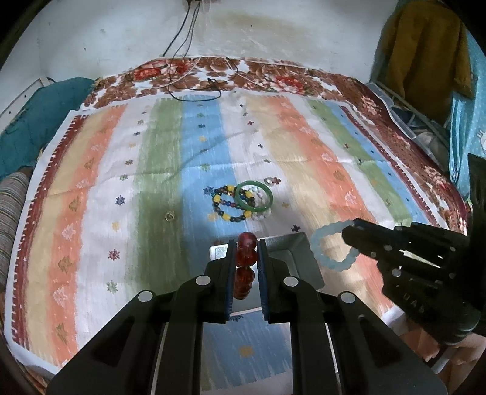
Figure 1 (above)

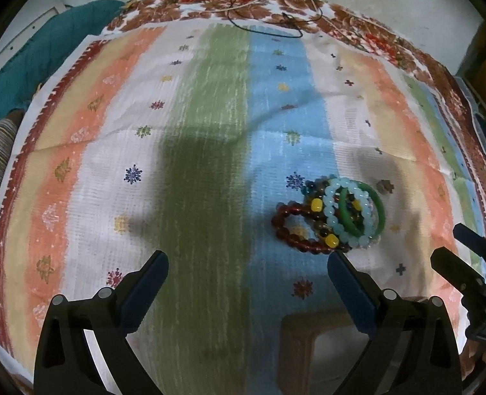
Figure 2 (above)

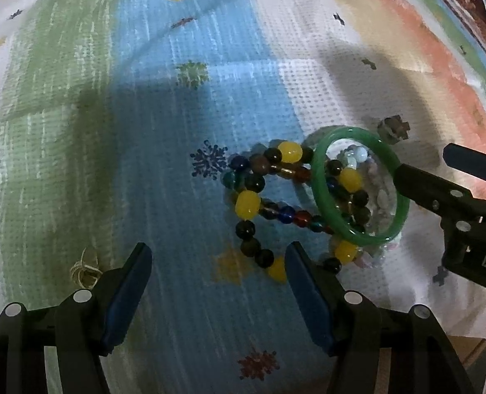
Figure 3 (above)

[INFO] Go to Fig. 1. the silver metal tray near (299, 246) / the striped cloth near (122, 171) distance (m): 0.40
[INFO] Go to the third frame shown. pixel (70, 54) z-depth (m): 0.14
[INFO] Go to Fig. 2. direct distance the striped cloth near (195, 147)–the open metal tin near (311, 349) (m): 0.23
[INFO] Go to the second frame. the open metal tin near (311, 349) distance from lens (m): 0.10
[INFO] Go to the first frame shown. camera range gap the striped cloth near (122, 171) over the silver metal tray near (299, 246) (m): 0.09
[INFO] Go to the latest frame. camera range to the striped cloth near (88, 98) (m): 0.13
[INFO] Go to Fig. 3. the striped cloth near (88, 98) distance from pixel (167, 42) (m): 0.07
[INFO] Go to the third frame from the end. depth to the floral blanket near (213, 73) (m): 0.70
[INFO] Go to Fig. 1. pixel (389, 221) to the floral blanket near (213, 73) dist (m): 0.89
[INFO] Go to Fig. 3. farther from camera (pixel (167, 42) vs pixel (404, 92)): pixel (404, 92)
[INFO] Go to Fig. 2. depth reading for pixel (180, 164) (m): 0.21
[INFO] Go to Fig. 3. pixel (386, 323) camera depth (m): 0.07
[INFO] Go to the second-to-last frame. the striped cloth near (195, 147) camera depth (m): 0.22
